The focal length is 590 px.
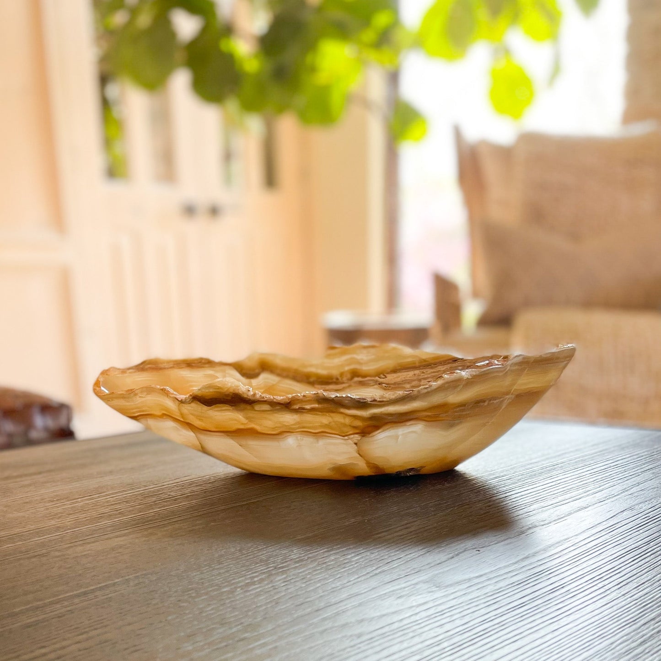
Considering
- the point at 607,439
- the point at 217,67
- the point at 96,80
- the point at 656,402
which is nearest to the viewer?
the point at 607,439

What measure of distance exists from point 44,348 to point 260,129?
3.94 ft

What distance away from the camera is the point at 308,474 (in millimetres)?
423

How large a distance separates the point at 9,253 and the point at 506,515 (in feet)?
5.87

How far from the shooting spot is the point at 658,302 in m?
1.43

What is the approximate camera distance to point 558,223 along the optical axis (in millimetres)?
1645

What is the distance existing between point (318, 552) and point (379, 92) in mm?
2843

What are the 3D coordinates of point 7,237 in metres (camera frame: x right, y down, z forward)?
(-0.95, -0.27, 1.73)

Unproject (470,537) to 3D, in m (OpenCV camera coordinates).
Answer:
(0.08, 0.12, 0.34)

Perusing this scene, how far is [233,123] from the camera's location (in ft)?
6.58

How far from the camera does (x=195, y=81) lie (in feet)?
4.93

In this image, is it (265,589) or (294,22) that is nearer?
(265,589)

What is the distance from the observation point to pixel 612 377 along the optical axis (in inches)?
48.7

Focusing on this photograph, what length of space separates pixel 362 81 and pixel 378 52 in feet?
4.30

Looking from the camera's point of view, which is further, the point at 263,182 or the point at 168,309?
the point at 263,182

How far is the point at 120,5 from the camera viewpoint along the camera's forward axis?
4.87 ft

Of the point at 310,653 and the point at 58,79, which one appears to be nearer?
the point at 310,653

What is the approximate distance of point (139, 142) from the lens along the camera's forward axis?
222 cm

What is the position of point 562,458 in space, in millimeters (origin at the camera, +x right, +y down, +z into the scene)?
(192, 106, 487)

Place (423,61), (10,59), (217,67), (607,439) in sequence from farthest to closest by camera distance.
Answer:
1. (423,61)
2. (10,59)
3. (217,67)
4. (607,439)

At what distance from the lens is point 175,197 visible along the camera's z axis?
2400 mm

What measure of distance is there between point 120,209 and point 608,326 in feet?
5.57

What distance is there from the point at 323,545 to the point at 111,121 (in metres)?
2.14
